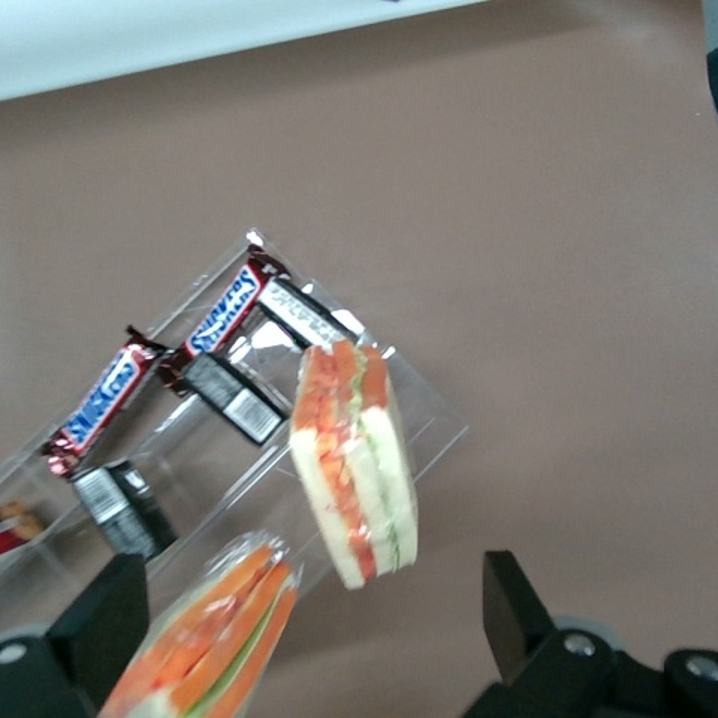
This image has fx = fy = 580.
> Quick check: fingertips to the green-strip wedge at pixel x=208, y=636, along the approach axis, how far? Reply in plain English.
11.9 cm more.
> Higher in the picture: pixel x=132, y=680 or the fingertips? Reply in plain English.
In the picture, the fingertips appear higher than pixel x=132, y=680.
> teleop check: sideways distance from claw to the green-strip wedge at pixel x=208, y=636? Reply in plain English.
I'd say 6.5 cm to the left.
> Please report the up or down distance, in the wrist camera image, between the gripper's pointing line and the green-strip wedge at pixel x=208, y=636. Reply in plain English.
That's 10.1 cm down, gripper frame.
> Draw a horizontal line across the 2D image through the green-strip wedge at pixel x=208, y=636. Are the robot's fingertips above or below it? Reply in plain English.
In the 2D image, the robot's fingertips are above the green-strip wedge at pixel x=208, y=636.
